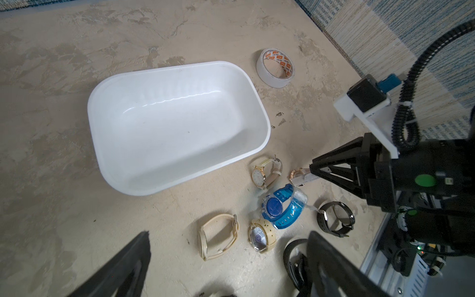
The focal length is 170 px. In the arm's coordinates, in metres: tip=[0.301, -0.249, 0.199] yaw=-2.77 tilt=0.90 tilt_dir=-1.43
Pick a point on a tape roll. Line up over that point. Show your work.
Tape roll: at (271, 54)
Spot straight below the gripper: (198, 226)
Gap right in the image ≈ 0.149 m
Gap up in the image ≈ 0.354 m
Image right, in the arm's axes = (cos(yaw), sin(yaw)) = (cos(-2.77), sin(-2.77)) = (-0.932, -0.363)
Image up, in the arm's axes = (-sin(yaw), cos(yaw)) = (0.363, -0.932)
Move = gap right × image right + gap up × image up = 0.149 × (-0.932, -0.363) + 0.354 × (0.363, -0.932) = (-0.010, -0.384) m
Target = tip + move = (0.301, -0.249) + (-0.010, -0.384) = (0.291, -0.633) m
Length of the move = √((-0.010)² + (-0.384)²) = 0.384 m
Lined up already (within 0.02 m)? 0.384 ≥ 0.02, so no
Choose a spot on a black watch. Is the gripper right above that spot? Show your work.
Black watch: at (347, 225)
Spot straight below the gripper: (198, 226)
Gap right in the image ≈ 0.272 m
Gap up in the image ≈ -0.003 m
Image right, in the arm's axes = (cos(yaw), sin(yaw)) = (cos(-2.77), sin(-2.77)) = (-0.932, -0.363)
Image up, in the arm's axes = (-sin(yaw), cos(yaw)) = (0.363, -0.932)
Move = gap right × image right + gap up × image up = 0.272 × (-0.932, -0.363) + (-0.003) × (0.363, -0.932) = (-0.255, -0.096) m
Target = tip + move = (0.301, -0.249) + (-0.255, -0.096) = (0.046, -0.345) m
Length of the move = √((-0.255)² + (-0.096)²) = 0.272 m
Lined up (within 0.02 m)? 0.272 ≥ 0.02, so no
